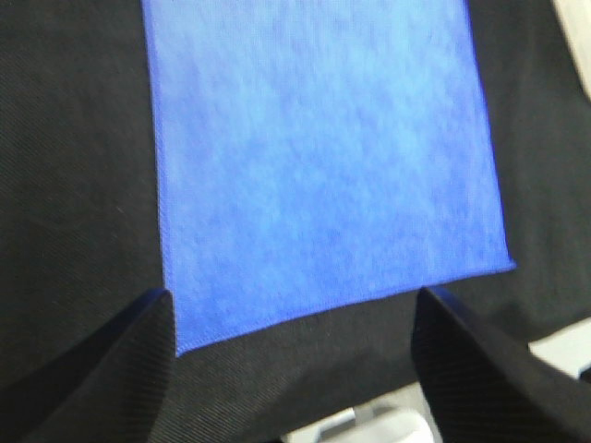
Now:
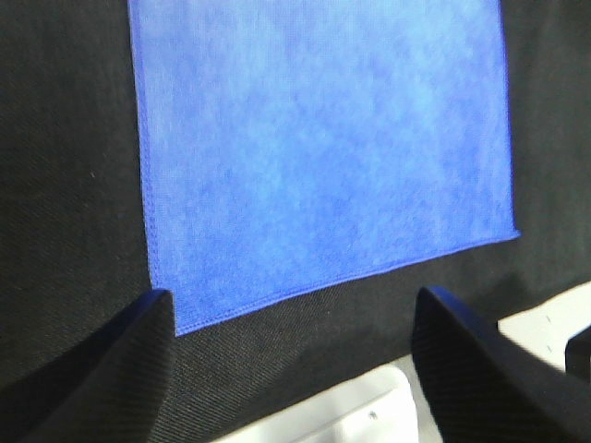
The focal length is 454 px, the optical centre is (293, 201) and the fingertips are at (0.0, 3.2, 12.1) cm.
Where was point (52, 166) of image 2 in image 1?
[87, 202]
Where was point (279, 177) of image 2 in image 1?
[278, 211]
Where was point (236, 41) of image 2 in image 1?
[239, 100]
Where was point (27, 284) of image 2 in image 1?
[62, 300]
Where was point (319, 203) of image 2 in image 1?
[316, 233]
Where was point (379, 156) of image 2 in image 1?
[369, 192]
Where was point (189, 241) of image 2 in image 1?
[199, 265]
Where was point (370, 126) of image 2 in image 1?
[360, 167]
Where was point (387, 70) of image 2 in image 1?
[373, 119]
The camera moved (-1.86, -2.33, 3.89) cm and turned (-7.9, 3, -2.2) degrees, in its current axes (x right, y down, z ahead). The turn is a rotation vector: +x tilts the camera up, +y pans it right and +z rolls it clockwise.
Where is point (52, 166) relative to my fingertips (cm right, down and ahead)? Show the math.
Same point in image 1: (87, 202)
Lens distortion: small
Corrected for the turn = (87, 202) rotated by (7.9, -3, 2.2) degrees = (57, 130)
Parallax in y = 130 - 166 = -36 px
Pixels from centre = 130 - 201 = -71 px
Depth = (focal length · move down - pixels from centre · move ahead) / parallax = (454 · (-2.33) - (-71) · 3.89) / (-36) = (-1057.82 - (-276.19)) / (-36) = -781.63 / (-36) = 21.7 cm
Right of the camera = (x - centre x) · depth / focal length = (52 - 293) · 21.7 / 454 = -11.5 cm
Down from the camera = (y - centre y) · depth / focal length = (166 - 201) · 21.7 / 454 = -1.7 cm
From the fingertips = (right, down, depth) - fingertips = (-11.5, -1.7, 21.7) - (0.0, 3.2, 12.1) = (-11.5, -4.9, 9.6) cm
Between the fingers? no
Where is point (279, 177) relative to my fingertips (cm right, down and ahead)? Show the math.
Same point in image 1: (278, 211)
Lens distortion: small
Corrected for the turn = (278, 211) rotated by (7.9, -3, 2.2) degrees = (255, 147)
Parallax in y = 147 - 177 = -30 px
Pixels from centre = 147 - 201 = -54 px
Depth = (focal length · move down - pixels from centre · move ahead) / parallax = (454 · (-2.33) - (-54) · 3.89) / (-30) = (-1057.82 - (-210.06)) / (-30) = -847.76 / (-30) = 28.3 cm
Right of the camera = (x - centre x) · depth / focal length = (279 - 293) · 28.3 / 454 = -0.9 cm
Down from the camera = (y - centre y) · depth / focal length = (177 - 201) · 28.3 / 454 = -1.5 cm
From the fingertips = (right, down, depth) - fingertips = (-0.9, -1.5, 28.3) - (0.0, 3.2, 12.1) = (-0.9, -4.7, 16.2) cm
Between the fingers? no
